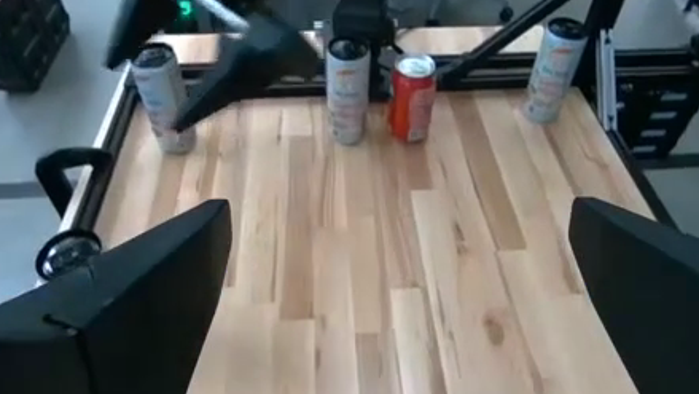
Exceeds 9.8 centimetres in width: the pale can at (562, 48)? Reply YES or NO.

NO

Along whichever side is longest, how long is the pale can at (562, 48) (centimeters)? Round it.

16 centimetres

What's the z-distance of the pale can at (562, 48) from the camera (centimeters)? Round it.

70 centimetres

